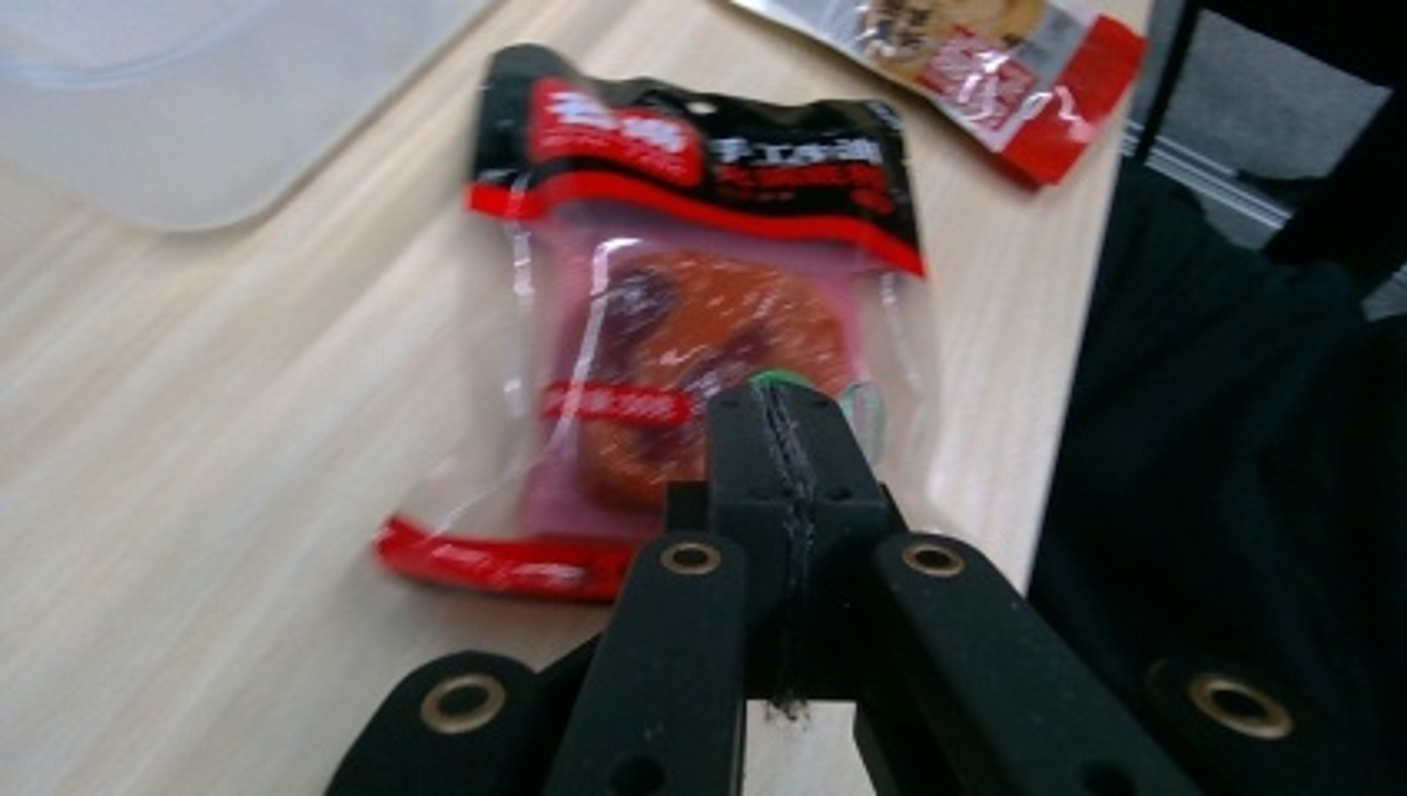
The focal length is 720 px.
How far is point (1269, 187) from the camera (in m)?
1.284
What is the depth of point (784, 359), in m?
0.151
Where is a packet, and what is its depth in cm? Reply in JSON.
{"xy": [701, 210], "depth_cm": 16.7}
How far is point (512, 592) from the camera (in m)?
0.133
